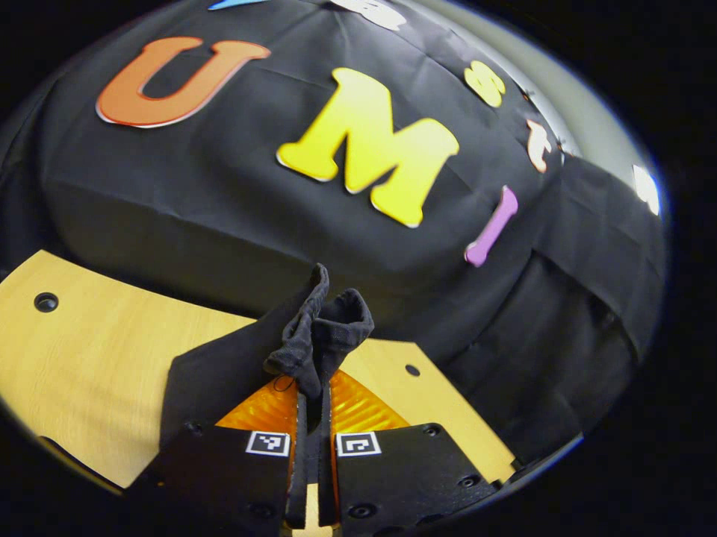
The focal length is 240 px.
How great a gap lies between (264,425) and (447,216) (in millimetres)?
606

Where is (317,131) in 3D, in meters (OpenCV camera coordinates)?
(-0.063, -0.280, 0.358)

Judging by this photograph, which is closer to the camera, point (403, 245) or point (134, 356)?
point (134, 356)

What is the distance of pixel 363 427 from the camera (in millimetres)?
75

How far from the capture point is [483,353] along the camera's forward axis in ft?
2.63

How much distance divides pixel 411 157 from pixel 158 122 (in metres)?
0.51

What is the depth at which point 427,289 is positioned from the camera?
2.223 ft

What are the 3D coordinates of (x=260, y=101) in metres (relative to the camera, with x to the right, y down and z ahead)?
(-0.152, -0.334, 0.291)

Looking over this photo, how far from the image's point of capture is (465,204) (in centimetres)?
57.7

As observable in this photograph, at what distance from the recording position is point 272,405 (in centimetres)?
8.7

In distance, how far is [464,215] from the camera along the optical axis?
1.928 feet

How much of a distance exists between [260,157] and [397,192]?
28.4cm

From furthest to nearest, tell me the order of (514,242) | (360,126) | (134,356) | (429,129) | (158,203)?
(514,242), (429,129), (360,126), (158,203), (134,356)

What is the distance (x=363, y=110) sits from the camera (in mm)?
368

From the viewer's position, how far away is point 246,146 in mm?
322

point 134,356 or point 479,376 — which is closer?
point 134,356

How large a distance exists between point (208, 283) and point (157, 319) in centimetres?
13.8
